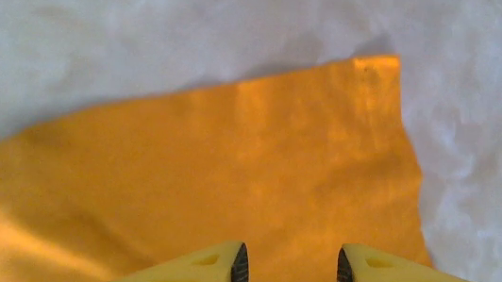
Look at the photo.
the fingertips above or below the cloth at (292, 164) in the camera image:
below
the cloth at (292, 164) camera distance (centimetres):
19
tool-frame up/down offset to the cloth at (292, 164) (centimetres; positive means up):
-3
